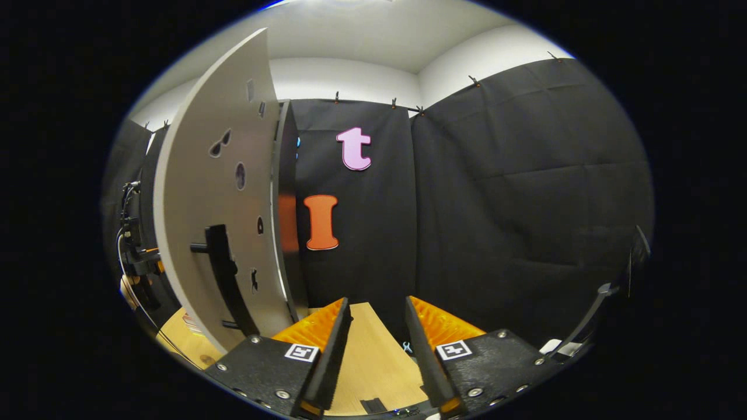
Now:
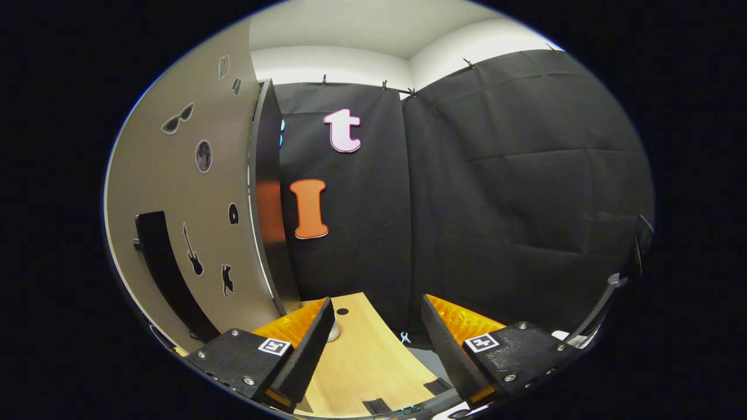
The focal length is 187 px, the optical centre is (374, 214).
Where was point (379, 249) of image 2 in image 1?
[385, 262]
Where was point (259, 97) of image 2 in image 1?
[280, 117]
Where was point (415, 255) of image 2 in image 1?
[420, 268]
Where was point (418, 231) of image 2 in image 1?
[423, 246]
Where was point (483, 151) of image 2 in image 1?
[485, 170]
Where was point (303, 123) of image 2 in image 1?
[317, 140]
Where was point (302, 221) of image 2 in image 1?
[314, 233]
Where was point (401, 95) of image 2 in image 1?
[410, 114]
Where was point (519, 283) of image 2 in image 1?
[517, 294]
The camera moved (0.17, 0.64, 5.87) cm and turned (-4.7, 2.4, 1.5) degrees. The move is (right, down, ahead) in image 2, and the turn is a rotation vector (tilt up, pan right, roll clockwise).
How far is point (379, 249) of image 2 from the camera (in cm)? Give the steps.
Match in image 1: (385, 262)
Lens distortion: too large to triangulate
Depth by eye ~ 104.6 cm
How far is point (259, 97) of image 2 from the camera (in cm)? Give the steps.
Match in image 1: (280, 117)
Lens distortion: too large to triangulate
Depth by eye ~ 31.6 cm
